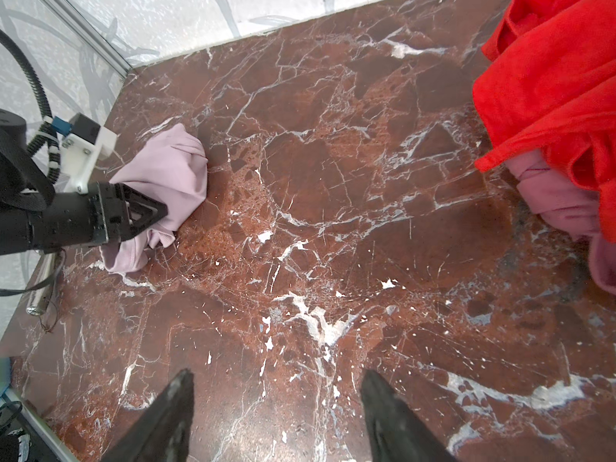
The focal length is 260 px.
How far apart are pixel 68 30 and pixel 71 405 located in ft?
2.536

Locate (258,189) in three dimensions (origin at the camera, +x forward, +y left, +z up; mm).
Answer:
(369, 74, 56)

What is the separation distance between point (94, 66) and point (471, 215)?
89.4 centimetres

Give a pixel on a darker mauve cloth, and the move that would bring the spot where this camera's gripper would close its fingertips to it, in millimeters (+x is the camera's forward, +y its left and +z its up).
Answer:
[562, 200], offset (131, -203, 73)

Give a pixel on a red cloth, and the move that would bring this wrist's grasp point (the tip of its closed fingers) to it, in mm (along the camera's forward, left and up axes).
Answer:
(573, 119), offset (98, -181, 118)

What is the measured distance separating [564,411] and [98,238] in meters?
0.442

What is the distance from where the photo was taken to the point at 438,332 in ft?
0.821

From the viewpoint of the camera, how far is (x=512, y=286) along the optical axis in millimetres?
247

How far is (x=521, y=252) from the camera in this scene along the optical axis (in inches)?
9.98

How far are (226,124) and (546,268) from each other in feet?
1.439

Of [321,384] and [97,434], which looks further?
[97,434]

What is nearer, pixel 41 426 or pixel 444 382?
pixel 444 382

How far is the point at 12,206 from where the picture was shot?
204mm

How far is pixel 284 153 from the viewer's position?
0.375 m

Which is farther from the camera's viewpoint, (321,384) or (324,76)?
(324,76)

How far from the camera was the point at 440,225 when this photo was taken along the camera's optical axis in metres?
0.281

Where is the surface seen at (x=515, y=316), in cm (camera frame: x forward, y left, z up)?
(24.0, -16.9, -6.6)

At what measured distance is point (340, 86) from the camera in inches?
15.03

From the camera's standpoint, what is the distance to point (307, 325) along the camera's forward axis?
0.936 ft

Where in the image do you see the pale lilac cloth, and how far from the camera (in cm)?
[170,168], 35.7 cm
